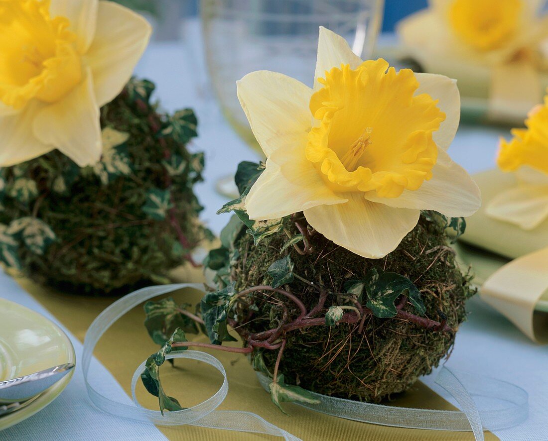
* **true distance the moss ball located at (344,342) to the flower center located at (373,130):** 0.080 m
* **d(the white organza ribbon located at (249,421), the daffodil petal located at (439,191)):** 0.113 m
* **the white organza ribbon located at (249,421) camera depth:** 0.375 m
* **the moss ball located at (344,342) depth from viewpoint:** 0.368 m
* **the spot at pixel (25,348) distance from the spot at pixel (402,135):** 0.165 m
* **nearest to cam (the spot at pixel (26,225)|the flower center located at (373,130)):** The flower center located at (373,130)
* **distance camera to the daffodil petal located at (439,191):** 0.369 m
